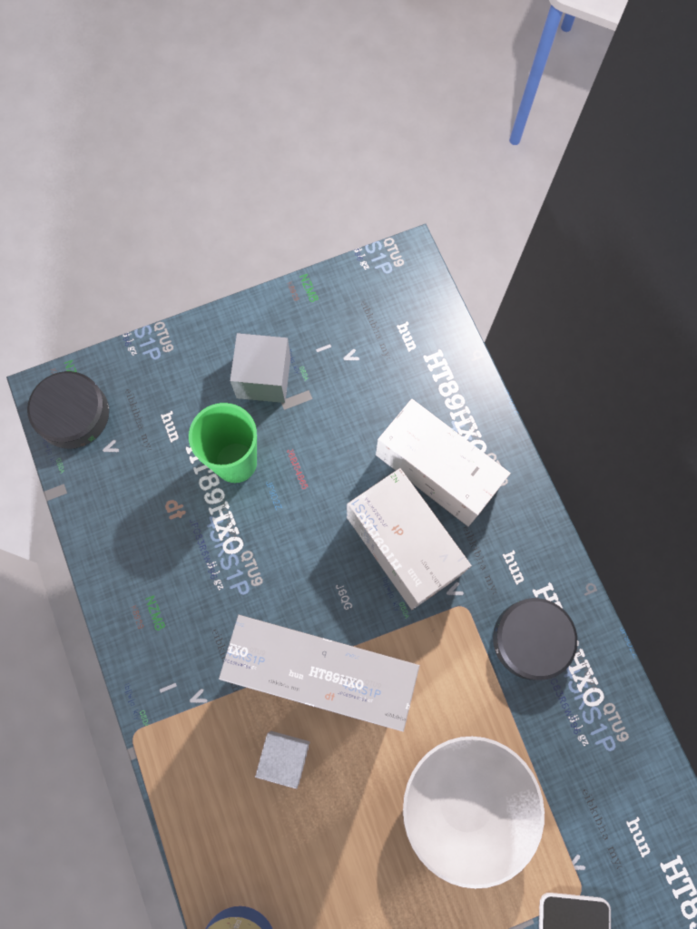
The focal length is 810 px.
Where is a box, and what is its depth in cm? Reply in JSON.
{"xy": [440, 462], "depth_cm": 87.1}
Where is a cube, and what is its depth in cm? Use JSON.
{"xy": [282, 759], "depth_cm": 81.3}
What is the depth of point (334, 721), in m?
0.864
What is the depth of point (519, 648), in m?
0.852
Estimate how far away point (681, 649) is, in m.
1.243
